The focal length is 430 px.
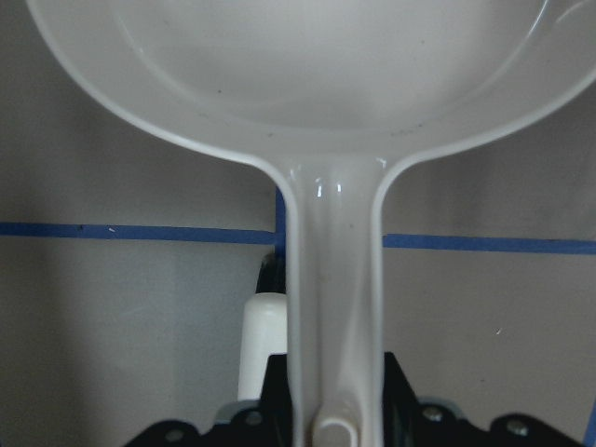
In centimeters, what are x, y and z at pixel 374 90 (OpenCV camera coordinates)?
(3.4, -6.1, 19.6)

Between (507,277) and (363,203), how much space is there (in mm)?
203

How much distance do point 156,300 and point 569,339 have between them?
0.977ft

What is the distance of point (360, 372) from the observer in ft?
0.43

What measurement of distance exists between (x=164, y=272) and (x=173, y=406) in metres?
0.11

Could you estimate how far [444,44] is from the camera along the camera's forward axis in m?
0.19

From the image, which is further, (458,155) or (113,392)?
(113,392)

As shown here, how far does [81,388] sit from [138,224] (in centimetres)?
14.7

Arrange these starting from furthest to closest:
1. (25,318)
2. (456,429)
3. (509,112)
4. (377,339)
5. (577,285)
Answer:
(25,318) → (577,285) → (509,112) → (377,339) → (456,429)

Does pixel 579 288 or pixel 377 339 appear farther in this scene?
pixel 579 288

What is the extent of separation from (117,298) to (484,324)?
0.26 metres

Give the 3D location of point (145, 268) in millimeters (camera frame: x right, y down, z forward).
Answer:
(-108, 31, 305)

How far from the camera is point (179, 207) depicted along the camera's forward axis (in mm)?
291

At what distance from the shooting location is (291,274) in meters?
0.14

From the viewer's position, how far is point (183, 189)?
11.30 inches

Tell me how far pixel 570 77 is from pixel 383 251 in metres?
0.16

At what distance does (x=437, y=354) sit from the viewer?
31.6 cm

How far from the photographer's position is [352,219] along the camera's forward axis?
0.14 m

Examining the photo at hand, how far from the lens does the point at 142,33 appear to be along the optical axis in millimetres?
186

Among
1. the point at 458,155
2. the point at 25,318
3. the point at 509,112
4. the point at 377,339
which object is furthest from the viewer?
the point at 25,318

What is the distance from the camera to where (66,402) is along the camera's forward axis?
0.34 metres

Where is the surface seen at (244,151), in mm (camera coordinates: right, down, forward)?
(-19, -26, 150)
